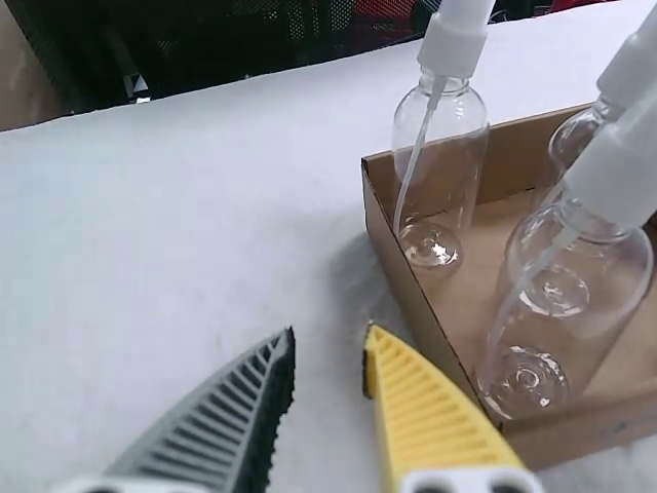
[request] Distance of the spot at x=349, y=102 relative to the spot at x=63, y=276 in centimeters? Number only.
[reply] 24.0
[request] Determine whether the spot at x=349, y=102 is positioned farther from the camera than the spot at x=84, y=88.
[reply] No
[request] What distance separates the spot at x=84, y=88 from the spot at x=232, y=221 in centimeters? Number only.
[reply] 48.3
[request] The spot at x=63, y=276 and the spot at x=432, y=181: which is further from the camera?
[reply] spot at x=63, y=276
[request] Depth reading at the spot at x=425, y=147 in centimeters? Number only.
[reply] 20.5
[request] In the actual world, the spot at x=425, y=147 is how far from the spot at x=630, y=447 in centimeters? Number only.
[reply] 16.5
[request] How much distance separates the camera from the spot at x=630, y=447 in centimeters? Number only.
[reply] 21.0
